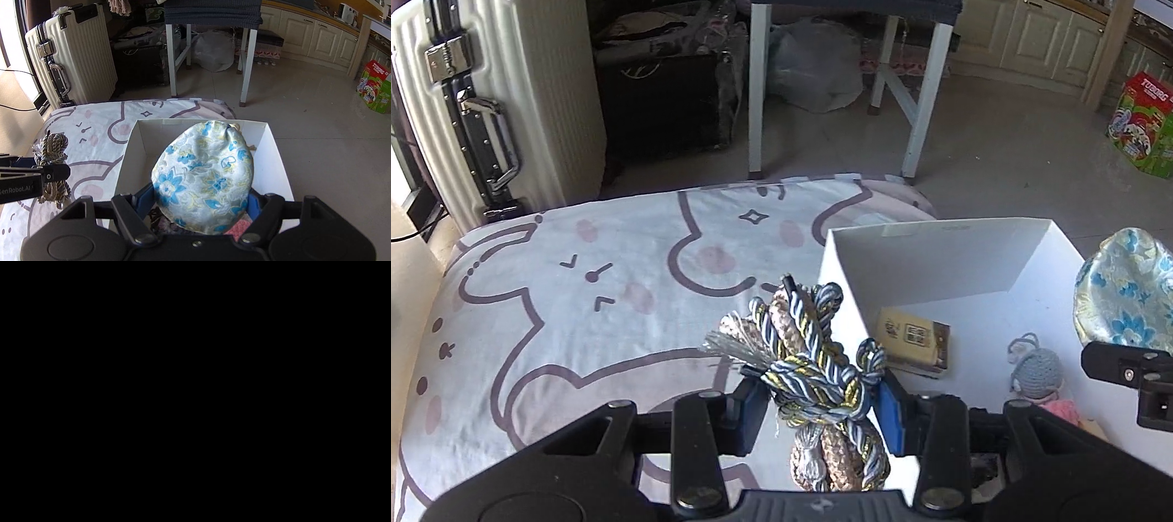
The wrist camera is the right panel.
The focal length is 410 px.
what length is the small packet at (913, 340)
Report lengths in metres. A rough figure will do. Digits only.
0.07
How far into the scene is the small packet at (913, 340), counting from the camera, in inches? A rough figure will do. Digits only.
15
